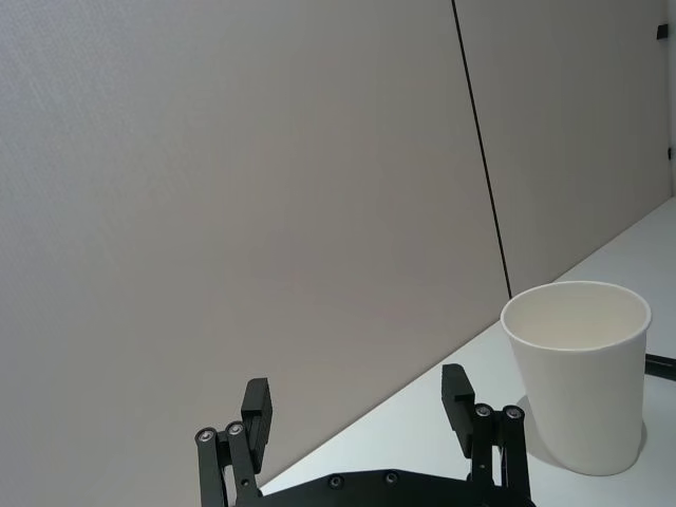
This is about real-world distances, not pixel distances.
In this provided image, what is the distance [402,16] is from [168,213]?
0.276 metres

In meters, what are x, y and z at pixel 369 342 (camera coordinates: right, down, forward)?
(0.029, 0.094, 0.409)

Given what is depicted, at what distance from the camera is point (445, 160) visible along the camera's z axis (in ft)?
1.424

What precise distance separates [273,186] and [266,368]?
0.503ft

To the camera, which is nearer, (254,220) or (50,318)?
(50,318)

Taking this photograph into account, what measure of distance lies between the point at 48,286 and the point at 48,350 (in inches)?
1.66

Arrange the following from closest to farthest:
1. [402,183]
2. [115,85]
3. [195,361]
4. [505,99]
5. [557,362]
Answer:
1. [557,362]
2. [115,85]
3. [195,361]
4. [402,183]
5. [505,99]

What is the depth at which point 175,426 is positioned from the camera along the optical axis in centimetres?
31.9

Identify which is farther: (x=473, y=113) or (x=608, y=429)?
(x=473, y=113)

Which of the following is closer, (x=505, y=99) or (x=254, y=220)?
(x=254, y=220)

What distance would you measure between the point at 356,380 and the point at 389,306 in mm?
79

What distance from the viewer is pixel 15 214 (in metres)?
0.254

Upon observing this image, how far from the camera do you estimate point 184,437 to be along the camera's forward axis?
32.2 cm

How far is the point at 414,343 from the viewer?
442 mm

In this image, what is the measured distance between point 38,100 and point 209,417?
253mm

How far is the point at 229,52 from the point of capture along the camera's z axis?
0.307m

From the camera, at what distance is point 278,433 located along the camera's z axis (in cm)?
36.5

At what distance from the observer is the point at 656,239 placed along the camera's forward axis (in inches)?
22.69

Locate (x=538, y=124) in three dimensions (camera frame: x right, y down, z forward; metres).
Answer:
(0.241, -0.150, 0.503)

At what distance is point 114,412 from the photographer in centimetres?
29.5

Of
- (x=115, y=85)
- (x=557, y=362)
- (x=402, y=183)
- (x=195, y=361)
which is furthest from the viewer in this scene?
(x=402, y=183)

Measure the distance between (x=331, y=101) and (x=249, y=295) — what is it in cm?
17.7

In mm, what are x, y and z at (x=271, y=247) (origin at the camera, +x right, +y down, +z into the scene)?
(-56, 0, 345)
